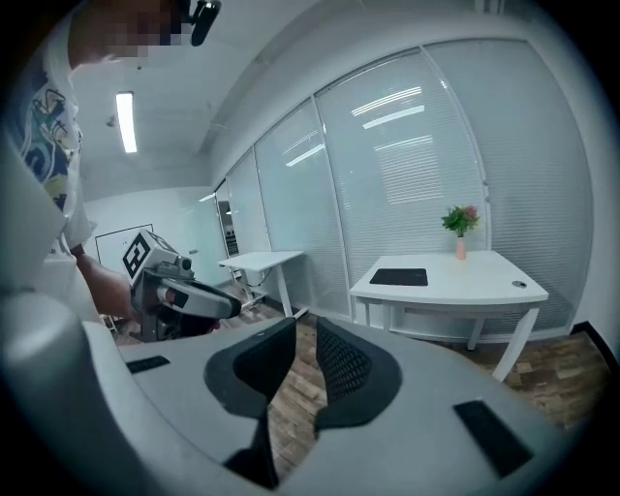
Prompt: Based on this photo, what's the distance between the spot at pixel (330, 272) and the spot at pixel (196, 150) (feet)? Roughly is fine.
Response: 16

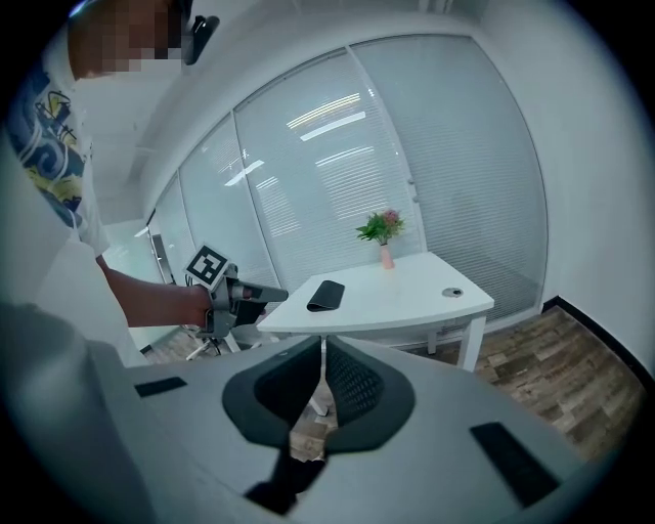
Prompt: Based on this photo, what's the distance between the spot at pixel (263, 144) and the spot at pixel (317, 263) (feet)? Roughly is fine.
Response: 4

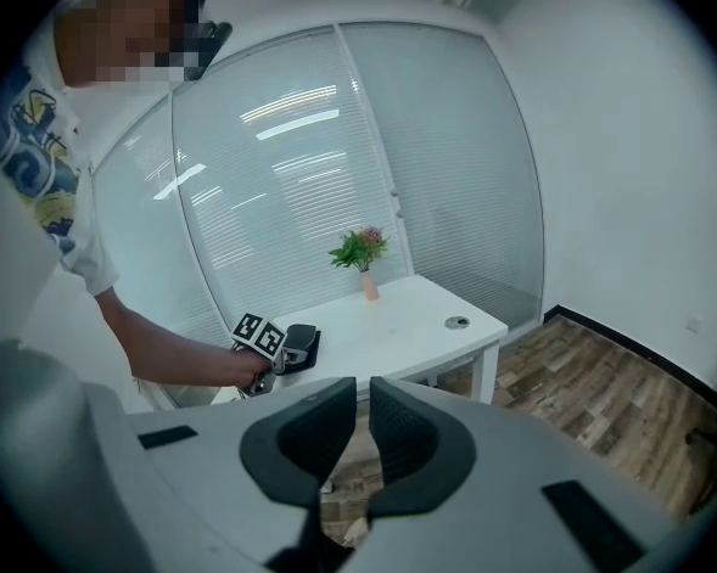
Prompt: Based on this photo, what's the distance between the spot at pixel (246, 130) and the spot at pixel (219, 245) (feet)? Roughly is fine.
Response: 2

